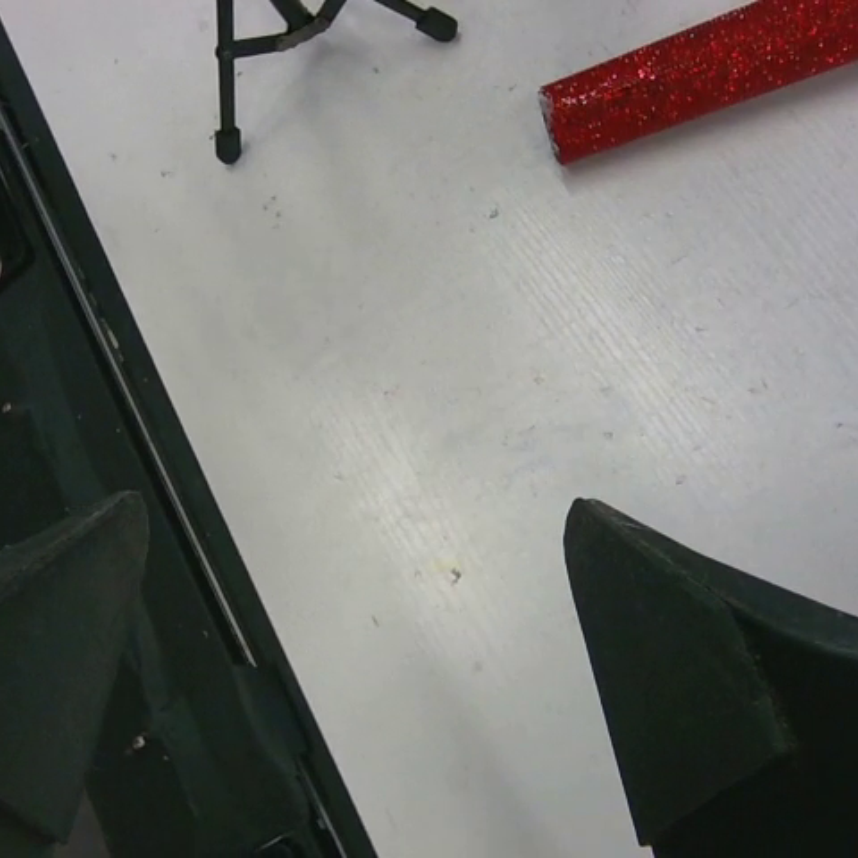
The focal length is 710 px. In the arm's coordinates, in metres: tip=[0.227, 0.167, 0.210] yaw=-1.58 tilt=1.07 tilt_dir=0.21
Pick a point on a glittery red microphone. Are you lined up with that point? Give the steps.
Glittery red microphone: at (767, 45)
Spot straight below the gripper: (523, 529)
Gap right in the picture ≈ 0.119 m
Gap up in the picture ≈ 0.205 m
Picture right, in the arm's axes = (cos(yaw), sin(yaw)) = (cos(-1.58), sin(-1.58)) = (-0.009, -1.000)
Picture up, in the arm's axes = (-sin(yaw), cos(yaw)) = (1.000, -0.009)
Move = gap right × picture right + gap up × picture up = 0.119 × (-0.009, -1.000) + 0.205 × (1.000, -0.009) = (0.204, -0.121) m
Target = tip + move = (0.227, 0.167) + (0.204, -0.121) = (0.431, 0.046) m
Length of the move = √(0.204² + (-0.121)²) = 0.237 m
Lined up (within 0.02 m)? 0.237 ≥ 0.02, so no
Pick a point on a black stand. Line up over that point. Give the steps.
Black stand: at (231, 134)
Spot straight below the gripper: (523, 529)
Gap right in the picture ≈ -0.164 m
Gap up in the picture ≈ 0.237 m
Picture right, in the arm's axes = (cos(yaw), sin(yaw)) = (cos(-1.58), sin(-1.58)) = (-0.009, -1.000)
Picture up, in the arm's axes = (-sin(yaw), cos(yaw)) = (1.000, -0.009)
Move = gap right × picture right + gap up × picture up = -0.164 × (-0.009, -1.000) + 0.237 × (1.000, -0.009) = (0.238, 0.162) m
Target = tip + move = (0.227, 0.167) + (0.238, 0.162) = (0.465, 0.329) m
Length of the move = √(0.238² + 0.162²) = 0.288 m
Lined up before the move (within 0.02 m)? 0.288 ≥ 0.02, so no
